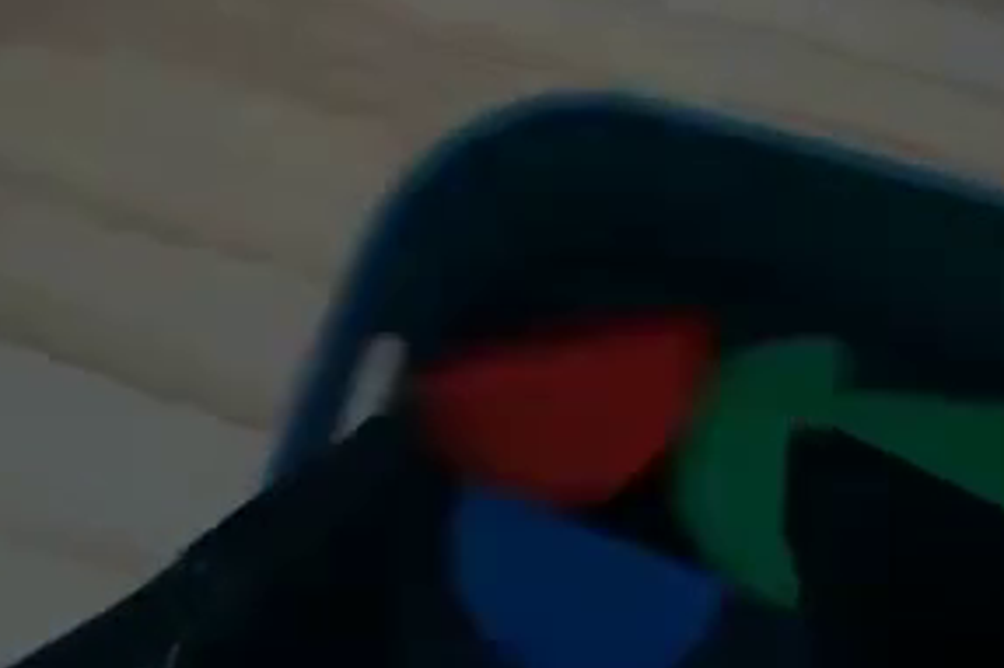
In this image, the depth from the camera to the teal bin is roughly 15 centimetres.
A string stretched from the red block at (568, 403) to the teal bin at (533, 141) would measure 4 centimetres.
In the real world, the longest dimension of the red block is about 4 centimetres.
